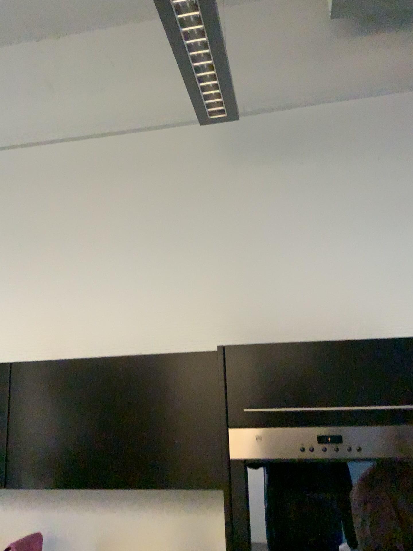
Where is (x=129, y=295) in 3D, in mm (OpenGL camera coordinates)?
(-344, -114, -2064)

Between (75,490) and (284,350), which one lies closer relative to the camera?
(284,350)

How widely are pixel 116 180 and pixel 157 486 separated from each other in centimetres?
135

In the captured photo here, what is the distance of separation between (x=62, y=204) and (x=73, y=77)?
683mm

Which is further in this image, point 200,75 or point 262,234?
point 262,234

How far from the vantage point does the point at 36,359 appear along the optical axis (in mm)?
2064

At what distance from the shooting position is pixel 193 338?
198cm

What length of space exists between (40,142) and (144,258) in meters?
0.84

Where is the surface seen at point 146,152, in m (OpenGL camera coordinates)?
(-0.28, 0.56, -2.20)

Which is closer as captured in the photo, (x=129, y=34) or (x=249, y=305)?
(x=249, y=305)

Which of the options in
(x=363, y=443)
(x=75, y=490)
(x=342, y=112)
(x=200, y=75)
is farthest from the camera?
(x=342, y=112)

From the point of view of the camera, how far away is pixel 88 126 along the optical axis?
2.28 metres

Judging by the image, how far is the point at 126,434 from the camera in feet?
5.23

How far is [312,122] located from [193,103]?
723mm

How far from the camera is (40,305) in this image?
2141mm

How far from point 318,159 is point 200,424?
1.24 m

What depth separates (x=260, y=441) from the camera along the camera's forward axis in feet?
4.17

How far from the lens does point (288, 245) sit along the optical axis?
6.50 ft

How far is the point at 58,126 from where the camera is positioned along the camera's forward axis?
7.58 feet

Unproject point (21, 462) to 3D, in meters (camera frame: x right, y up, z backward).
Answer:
(-0.66, -0.69, -1.65)

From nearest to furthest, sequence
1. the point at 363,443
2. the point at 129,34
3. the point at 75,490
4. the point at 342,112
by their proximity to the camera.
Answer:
the point at 363,443
the point at 75,490
the point at 342,112
the point at 129,34

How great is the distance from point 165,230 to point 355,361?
3.66 ft

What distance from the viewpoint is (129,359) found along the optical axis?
1677 millimetres
